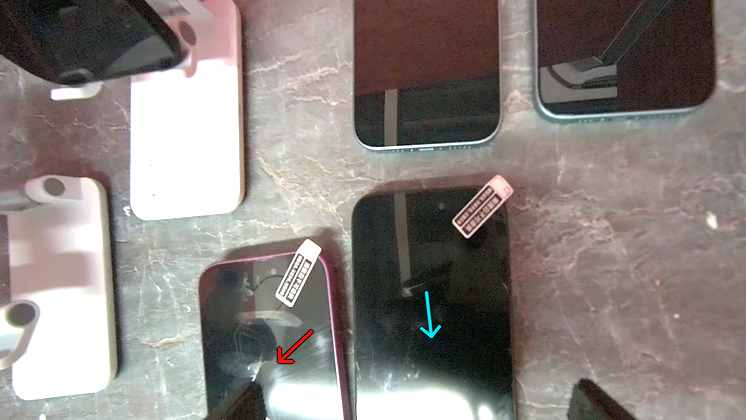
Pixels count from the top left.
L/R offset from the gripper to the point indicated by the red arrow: 6.2 cm left
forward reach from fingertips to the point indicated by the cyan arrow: 4.3 cm
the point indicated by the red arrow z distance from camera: 15.3 cm
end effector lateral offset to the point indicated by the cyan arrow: 1.0 cm right
